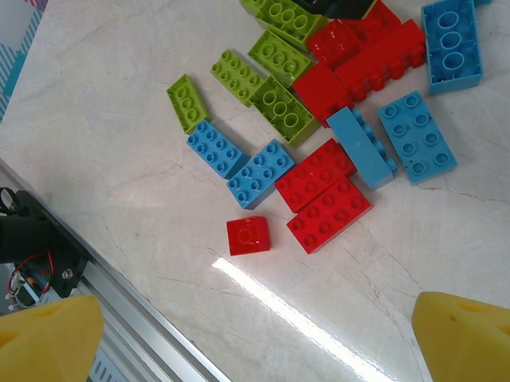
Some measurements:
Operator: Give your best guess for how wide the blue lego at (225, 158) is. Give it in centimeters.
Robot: About 3.2 cm
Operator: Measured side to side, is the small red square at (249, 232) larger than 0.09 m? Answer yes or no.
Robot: No
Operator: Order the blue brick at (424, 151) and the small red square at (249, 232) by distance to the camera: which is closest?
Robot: The blue brick
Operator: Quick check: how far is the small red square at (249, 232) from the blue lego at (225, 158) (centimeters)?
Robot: About 7.6 cm
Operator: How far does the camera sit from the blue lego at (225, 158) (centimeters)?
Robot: About 30.3 cm
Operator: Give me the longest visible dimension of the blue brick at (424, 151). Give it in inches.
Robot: About 2.5 in
